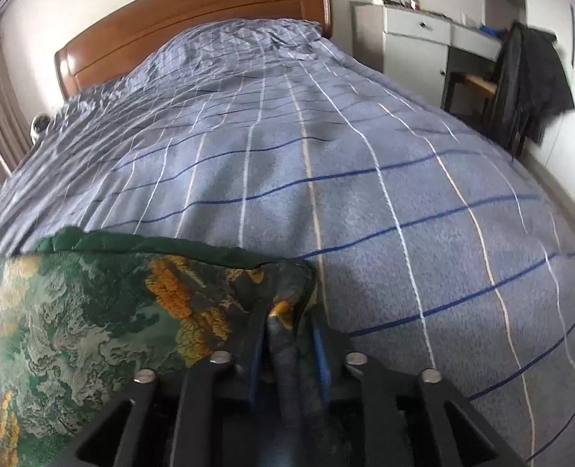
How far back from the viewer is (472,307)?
0.300ft

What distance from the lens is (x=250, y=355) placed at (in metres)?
0.080

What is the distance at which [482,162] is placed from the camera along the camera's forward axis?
0.154 meters

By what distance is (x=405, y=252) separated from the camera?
120mm

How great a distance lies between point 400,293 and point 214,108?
1.210ft

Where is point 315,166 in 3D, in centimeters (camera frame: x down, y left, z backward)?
(-4.8, -2.0, -17.4)

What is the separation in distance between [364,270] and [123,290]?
121 mm

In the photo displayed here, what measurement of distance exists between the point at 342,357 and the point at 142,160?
292 mm

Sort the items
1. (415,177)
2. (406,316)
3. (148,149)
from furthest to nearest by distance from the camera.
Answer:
(148,149) → (415,177) → (406,316)

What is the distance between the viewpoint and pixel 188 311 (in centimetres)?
10.3

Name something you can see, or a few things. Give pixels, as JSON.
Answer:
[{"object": "chair", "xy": [531, 75]}]

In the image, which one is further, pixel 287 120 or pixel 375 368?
pixel 287 120

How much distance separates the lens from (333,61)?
0.544 meters

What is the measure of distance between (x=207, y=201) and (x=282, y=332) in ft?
0.374

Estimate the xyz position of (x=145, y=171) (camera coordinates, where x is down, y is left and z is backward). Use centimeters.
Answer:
(-6.7, 15.2, -23.1)

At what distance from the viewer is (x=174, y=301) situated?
10.3 centimetres

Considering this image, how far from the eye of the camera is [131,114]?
47.1 centimetres

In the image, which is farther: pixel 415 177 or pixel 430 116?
pixel 430 116
